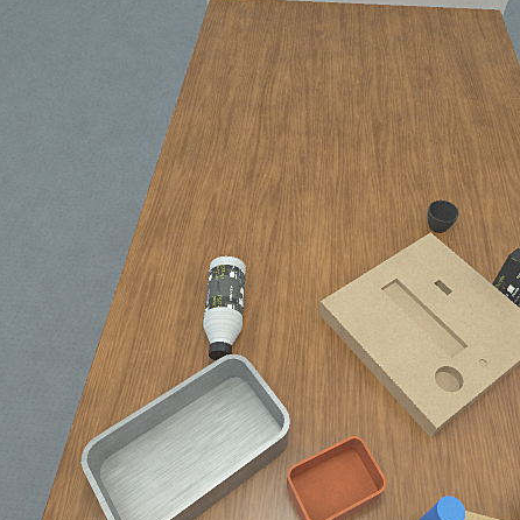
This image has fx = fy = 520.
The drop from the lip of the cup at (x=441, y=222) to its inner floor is 1.2 in.
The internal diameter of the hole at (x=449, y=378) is 1.4 in.
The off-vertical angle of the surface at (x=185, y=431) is 90 deg.
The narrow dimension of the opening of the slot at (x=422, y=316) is 1.2 in.
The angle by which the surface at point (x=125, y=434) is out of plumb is 0 deg.
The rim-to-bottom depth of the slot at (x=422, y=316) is 0.4 in.
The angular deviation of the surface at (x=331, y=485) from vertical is 90 deg.
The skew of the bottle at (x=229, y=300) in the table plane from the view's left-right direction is 88 deg.
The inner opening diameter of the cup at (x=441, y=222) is 1.7 in.
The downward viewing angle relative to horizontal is 52 deg.
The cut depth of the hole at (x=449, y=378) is 0.7 in.
